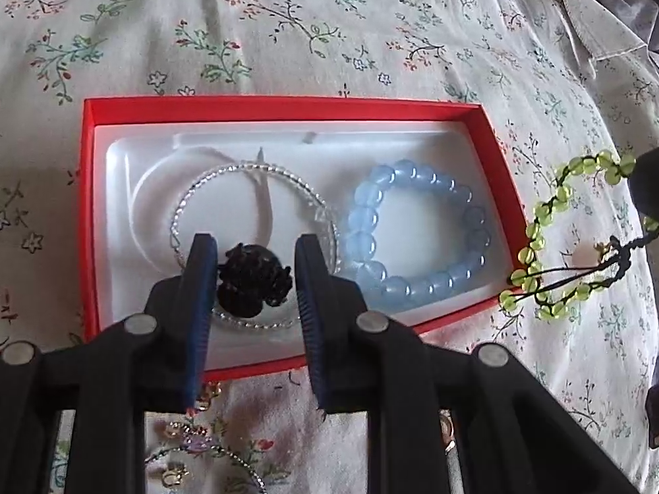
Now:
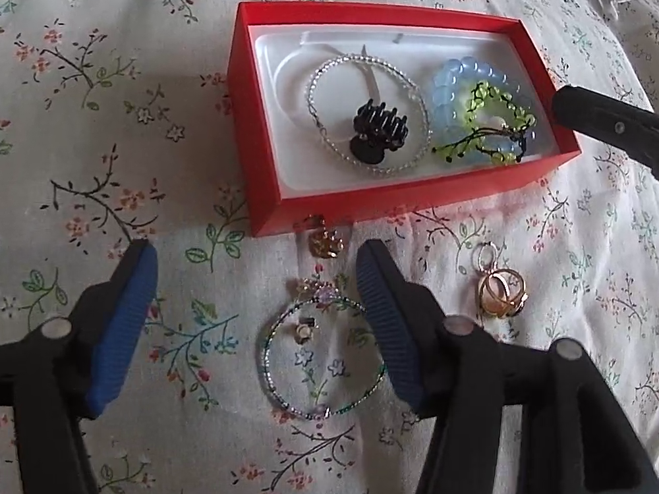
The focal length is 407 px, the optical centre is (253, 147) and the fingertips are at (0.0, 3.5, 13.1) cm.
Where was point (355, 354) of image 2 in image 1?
out of view
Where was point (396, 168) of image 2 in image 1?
[280, 320]
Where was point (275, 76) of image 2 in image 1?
[134, 191]
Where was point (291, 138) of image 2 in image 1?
[142, 277]
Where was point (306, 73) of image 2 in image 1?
[175, 189]
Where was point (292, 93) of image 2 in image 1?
[152, 218]
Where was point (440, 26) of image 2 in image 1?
[370, 118]
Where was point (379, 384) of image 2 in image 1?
out of view
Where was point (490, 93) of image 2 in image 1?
[431, 204]
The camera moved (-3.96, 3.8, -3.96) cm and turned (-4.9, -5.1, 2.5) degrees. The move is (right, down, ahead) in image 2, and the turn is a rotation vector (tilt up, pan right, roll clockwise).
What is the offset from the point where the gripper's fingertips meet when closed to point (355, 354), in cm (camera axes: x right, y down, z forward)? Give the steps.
Match in image 1: out of view, so can't triangulate
Depth ≈ 17.1 cm
Right of the camera ≈ 4.8 cm
Down from the camera ≈ 9.9 cm
From the fingertips = (right, down, depth) − fingertips = (4.8, 9.9, 17.1) − (0.0, 3.5, 13.1) = (4.8, 6.4, 4.0) cm
Is that point where the fingertips would close? no
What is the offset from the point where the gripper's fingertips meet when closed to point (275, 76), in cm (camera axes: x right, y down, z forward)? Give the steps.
Match in image 1: (134, 191)
Lens distortion: small
Corrected for the turn = (134, 191) rotated by (4.9, 5.1, -2.5) degrees = (174, 160)
Parallax in x = 174 − 275 = -101 px
Pixels from centre = 174 − 253 = -79 px
Depth = (focal length × move right − pixels from centre × move ahead) / parallax = (407 × (-3.96) − (-79) × (-3.96)) / (-101) = (-1611.72 − 312.84) / (-101) = -1924.56 / (-101) = 19.1 cm
Right of the camera = (x − centre x) × depth / focal length = (275 − 253) × 19.1 / 407 = 1.0 cm
Down from the camera = (y − centre y) × depth / focal length = (76 − 147) × 19.1 / 407 = -3.3 cm
From the fingertips = (right, down, depth) − fingertips = (1.0, -3.3, 19.1) − (0.0, 3.5, 13.1) = (1.0, -6.8, 6.0) cm
Is that point where the fingertips would close? no
